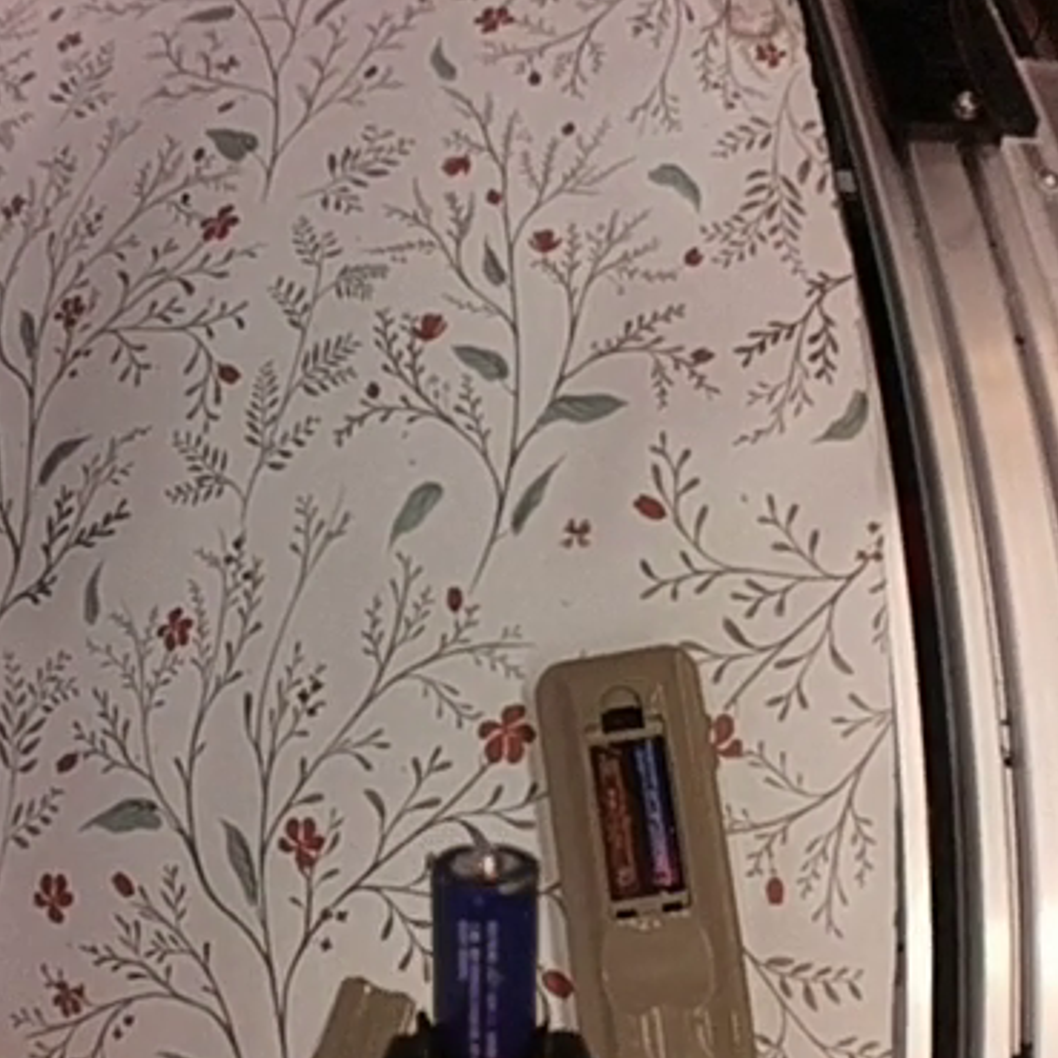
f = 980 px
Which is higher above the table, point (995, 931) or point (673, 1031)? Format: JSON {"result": "point (673, 1031)"}
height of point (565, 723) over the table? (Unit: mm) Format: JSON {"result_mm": 17}
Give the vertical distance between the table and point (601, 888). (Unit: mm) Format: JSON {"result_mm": 21}
